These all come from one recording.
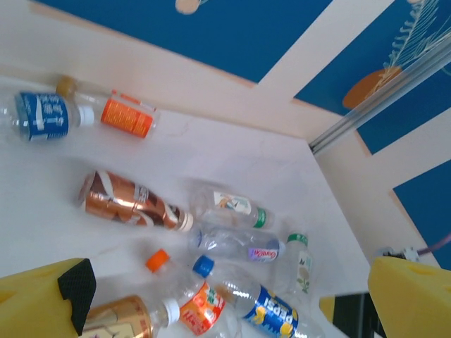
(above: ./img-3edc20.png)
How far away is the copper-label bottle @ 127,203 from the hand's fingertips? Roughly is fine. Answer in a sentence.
Measured from the fingertips, the copper-label bottle @ 127,203 is 29 cm away.
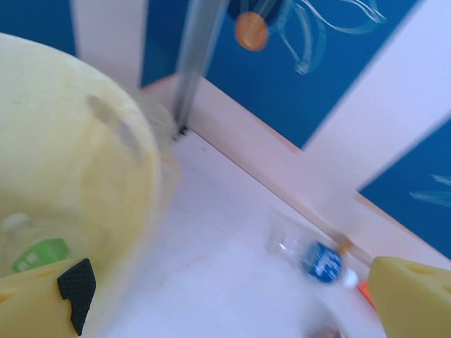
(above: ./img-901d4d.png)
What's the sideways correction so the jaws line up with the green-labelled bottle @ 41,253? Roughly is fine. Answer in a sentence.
Lining my fingers up with the green-labelled bottle @ 41,253 takes a sideways move of 22 cm left.
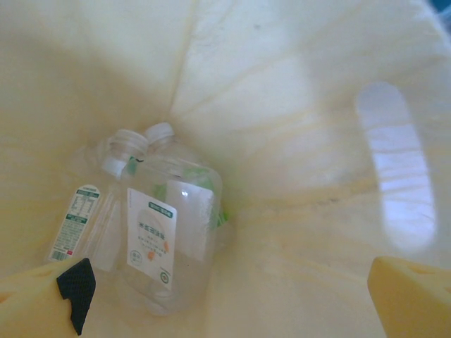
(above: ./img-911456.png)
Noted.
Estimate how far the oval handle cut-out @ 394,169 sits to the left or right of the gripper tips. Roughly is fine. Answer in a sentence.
The lateral move that lines the hand up with the oval handle cut-out @ 394,169 is 9 cm right.
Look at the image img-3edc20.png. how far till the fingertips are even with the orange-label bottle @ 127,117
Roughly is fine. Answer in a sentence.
Along the gripper's pointing direction, the orange-label bottle @ 127,117 lies ahead of the fingertips by 37 cm.
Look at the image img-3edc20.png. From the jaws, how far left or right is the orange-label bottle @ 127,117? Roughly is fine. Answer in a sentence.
Relative to the jaws, the side-to-side position of the orange-label bottle @ 127,117 is 16 cm left.
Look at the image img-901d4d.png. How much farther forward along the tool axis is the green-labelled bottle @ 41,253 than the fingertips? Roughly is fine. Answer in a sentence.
The along-axis distance from the fingertips to the green-labelled bottle @ 41,253 works out to 18 cm.
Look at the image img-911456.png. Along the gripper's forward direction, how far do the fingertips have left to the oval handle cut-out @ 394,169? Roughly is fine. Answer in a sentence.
The forward distance from the fingertips along the gripper's pointing direction to the oval handle cut-out @ 394,169 is 6 cm.
